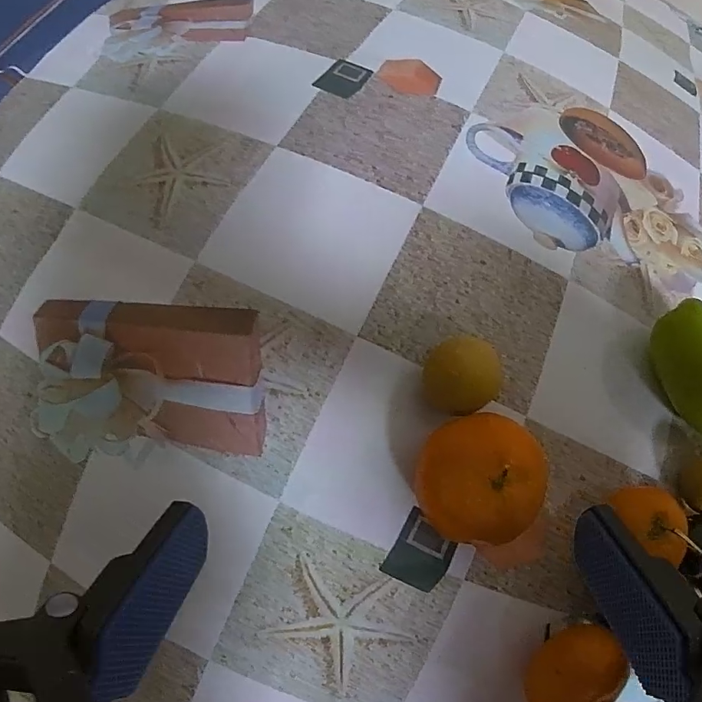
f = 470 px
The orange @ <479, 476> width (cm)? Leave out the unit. 3.8
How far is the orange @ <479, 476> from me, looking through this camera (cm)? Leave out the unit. 12.4
